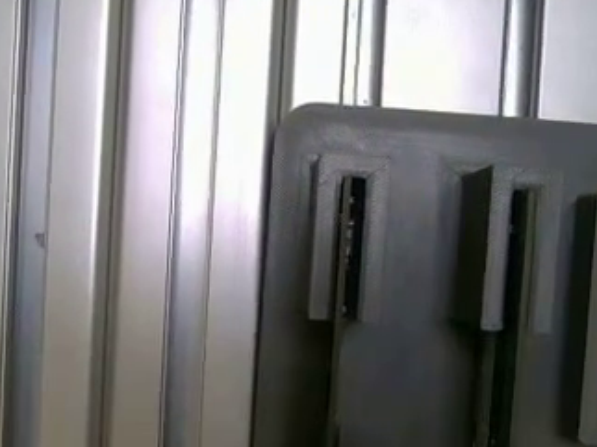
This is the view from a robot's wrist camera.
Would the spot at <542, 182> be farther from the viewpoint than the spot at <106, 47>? no
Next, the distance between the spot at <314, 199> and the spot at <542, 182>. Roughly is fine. That's roughly 5 cm.
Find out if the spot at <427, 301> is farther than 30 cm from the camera no
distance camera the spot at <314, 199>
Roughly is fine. 16 cm.
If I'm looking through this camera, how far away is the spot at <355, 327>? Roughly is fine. The camera is 17 cm from the spot at <355, 327>.
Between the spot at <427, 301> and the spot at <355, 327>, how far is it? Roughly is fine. Best guess: 2 cm.
